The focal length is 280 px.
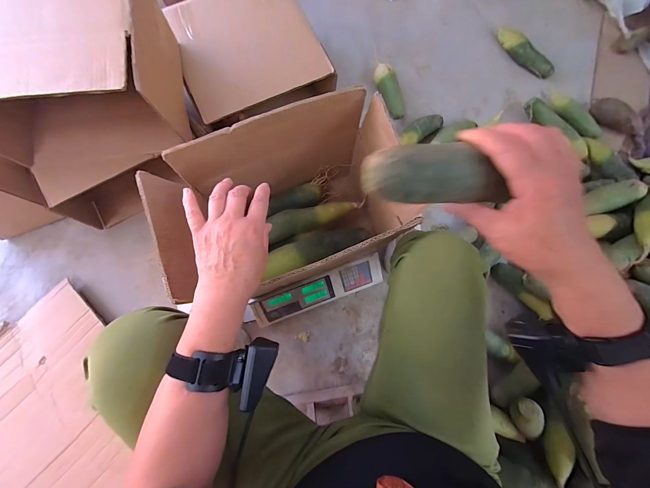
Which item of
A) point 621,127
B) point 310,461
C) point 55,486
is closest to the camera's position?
point 310,461

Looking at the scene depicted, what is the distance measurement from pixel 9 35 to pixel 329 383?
2.931 ft

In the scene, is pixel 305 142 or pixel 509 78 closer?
pixel 305 142

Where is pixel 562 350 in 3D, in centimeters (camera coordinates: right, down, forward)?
(20.3, 9.1, 24.0)

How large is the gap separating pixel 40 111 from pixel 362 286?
798 millimetres

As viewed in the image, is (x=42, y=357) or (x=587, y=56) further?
(x=587, y=56)

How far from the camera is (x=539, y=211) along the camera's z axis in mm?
217

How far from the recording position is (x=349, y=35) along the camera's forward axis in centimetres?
93.4

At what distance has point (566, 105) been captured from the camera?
0.90 metres

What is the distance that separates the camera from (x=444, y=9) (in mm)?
1014

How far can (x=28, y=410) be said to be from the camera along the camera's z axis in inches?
27.35

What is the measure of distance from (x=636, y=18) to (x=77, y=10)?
167.8cm

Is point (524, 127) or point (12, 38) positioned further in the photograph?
point (12, 38)

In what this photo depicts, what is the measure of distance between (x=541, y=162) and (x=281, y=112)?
32.7 cm

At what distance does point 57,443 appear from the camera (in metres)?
0.69

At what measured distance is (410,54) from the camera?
0.94 meters

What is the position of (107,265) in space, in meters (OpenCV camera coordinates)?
(-0.612, 0.061, 0.794)

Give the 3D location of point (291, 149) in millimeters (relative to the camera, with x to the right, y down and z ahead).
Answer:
(-60, -171, 511)

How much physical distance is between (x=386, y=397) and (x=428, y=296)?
0.550 ft

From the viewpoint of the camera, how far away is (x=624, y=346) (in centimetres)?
22.3

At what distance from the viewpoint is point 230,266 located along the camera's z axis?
0.29 metres

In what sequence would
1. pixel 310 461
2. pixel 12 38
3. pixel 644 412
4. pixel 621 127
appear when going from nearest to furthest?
pixel 644 412
pixel 310 461
pixel 12 38
pixel 621 127

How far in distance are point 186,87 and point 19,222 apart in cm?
61.2
